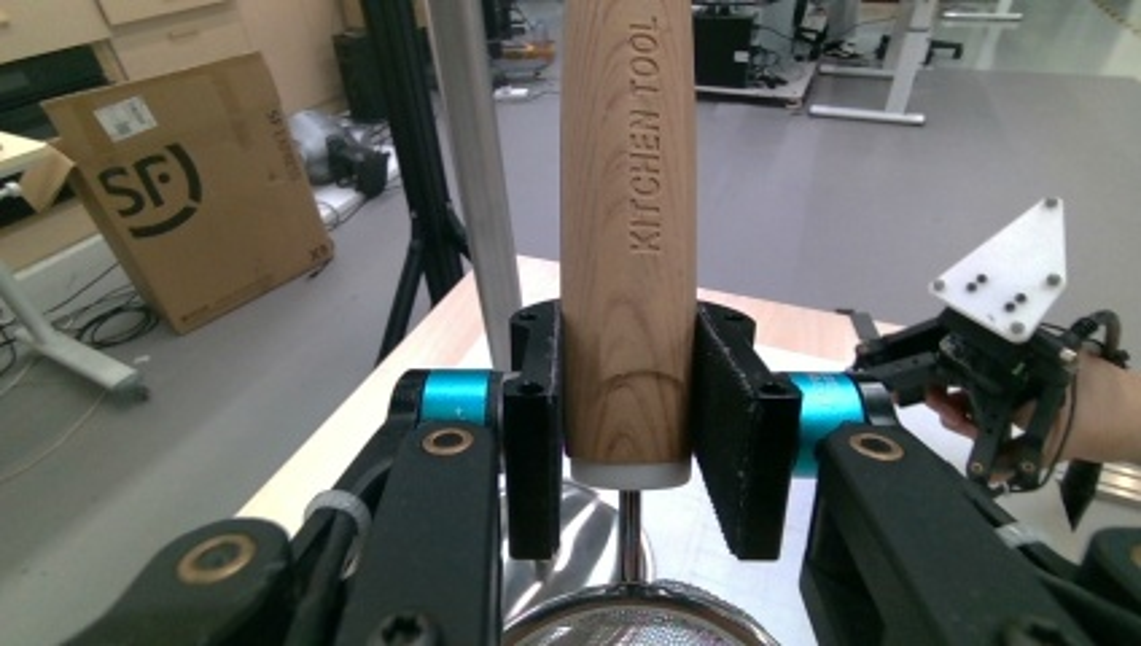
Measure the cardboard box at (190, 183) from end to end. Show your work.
Real span ≈ 62.4 cm
Endpoints: (152, 78), (235, 306)
Span in the image = √((235 - 152)² + (306 - 78)²) = 243 px
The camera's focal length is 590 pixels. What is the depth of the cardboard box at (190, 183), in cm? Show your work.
Depth = focal length · real span / span in the image = 590 · 62.4 / 243 = 151.5 cm
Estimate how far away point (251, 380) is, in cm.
146.7
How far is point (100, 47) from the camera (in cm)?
205.5
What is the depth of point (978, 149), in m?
2.510
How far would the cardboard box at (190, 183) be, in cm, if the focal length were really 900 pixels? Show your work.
Depth = focal length · real span / span in the image = 900 · 62.4 / 243 = 231.1 cm
